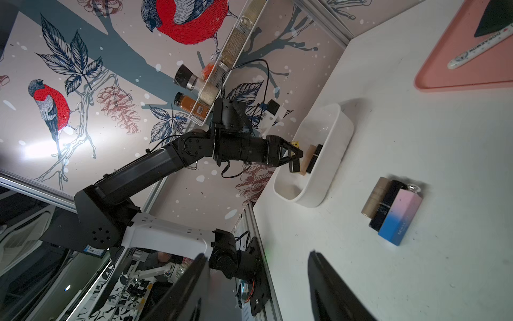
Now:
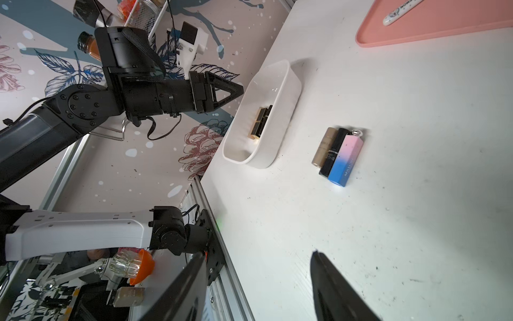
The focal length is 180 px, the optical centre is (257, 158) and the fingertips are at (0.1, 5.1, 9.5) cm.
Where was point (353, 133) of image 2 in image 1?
[408, 188]
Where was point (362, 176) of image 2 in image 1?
[420, 238]
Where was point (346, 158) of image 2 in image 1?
[399, 215]
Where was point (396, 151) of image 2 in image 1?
[465, 216]
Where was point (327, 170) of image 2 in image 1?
[378, 224]
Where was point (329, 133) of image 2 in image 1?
[381, 184]
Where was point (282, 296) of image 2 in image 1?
out of view
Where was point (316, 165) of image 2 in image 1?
[366, 216]
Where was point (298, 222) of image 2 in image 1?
[345, 273]
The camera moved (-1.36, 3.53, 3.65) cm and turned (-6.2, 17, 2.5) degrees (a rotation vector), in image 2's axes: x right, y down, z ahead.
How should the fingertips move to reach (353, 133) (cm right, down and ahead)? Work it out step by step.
Same point in image 1: (408, 188)
Lens distortion: small, but non-square pixels can throw off triangulation
Depth by eye ≈ 26.9 cm
Right of the camera ≈ 14.3 cm
Down from the camera ≈ -3.4 cm
Offset = (right, down, depth) − fingertips = (14.3, -3.4, 26.9) − (0.1, 5.1, 9.5) = (14.2, -8.5, 17.4) cm
If I closed now, would that point be between the fingertips? no
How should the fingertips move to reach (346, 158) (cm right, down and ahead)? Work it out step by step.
Same point in image 1: (399, 215)
Lens distortion: small, but non-square pixels can throw off triangulation
Depth by eye ≈ 25.8 cm
Right of the camera = (x − centre x) × depth ÷ focal length = (346 − 257) × 25.8 ÷ 180 = 12.8 cm
Down from the camera = (y − centre y) × depth ÷ focal length = (158 − 158) × 25.8 ÷ 180 = 0.0 cm
Offset = (right, down, depth) − fingertips = (12.8, 0.0, 25.8) − (0.1, 5.1, 9.5) = (12.7, -5.1, 16.3) cm
If I closed now, would that point be between the fingertips? no
